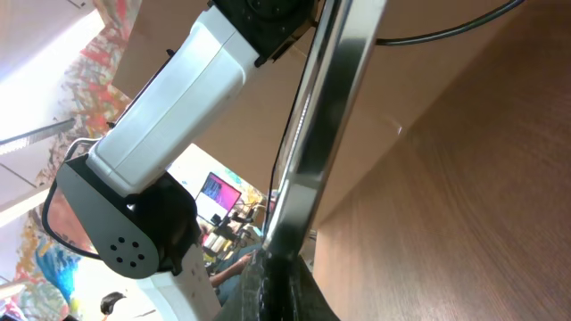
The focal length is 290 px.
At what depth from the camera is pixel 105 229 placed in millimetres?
258

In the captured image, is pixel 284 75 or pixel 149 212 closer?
pixel 149 212

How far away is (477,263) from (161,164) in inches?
14.34

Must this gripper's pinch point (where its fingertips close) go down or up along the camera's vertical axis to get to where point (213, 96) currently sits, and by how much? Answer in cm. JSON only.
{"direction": "up", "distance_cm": 8.3}

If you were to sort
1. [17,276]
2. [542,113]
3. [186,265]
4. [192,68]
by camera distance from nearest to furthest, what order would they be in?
1. [192,68]
2. [186,265]
3. [542,113]
4. [17,276]

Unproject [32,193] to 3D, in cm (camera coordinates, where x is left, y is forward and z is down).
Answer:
(205.1, 234.8, 27.9)

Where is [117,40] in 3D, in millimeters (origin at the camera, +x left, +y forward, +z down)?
(1151, 1994, -829)

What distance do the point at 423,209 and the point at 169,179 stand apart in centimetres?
40.8

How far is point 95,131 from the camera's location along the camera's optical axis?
2246mm

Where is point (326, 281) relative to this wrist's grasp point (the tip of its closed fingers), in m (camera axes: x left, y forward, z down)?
(-0.098, 0.547, 0.235)

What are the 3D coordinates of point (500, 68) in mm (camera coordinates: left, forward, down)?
(-409, 540, -173)

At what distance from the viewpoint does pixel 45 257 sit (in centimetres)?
267.2

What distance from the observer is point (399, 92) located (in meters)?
0.701

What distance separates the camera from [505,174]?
38.0cm

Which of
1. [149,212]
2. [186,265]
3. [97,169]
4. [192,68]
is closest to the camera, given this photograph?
[192,68]

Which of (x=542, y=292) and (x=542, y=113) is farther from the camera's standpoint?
(x=542, y=113)

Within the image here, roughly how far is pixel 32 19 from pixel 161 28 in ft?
5.481

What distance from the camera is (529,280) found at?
0.912 ft

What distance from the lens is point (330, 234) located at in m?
0.787

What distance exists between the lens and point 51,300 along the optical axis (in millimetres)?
2781

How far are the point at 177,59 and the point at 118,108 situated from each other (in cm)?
228.1

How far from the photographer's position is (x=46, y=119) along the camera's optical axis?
224.5 cm

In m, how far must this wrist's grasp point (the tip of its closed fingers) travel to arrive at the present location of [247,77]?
0.158

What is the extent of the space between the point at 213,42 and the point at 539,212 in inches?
14.54

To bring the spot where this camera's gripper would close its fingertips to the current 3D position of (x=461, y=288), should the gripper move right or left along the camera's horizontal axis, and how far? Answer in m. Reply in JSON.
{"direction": "right", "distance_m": 0.210}

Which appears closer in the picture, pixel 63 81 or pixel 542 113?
pixel 542 113

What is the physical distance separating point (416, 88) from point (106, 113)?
88.31 inches
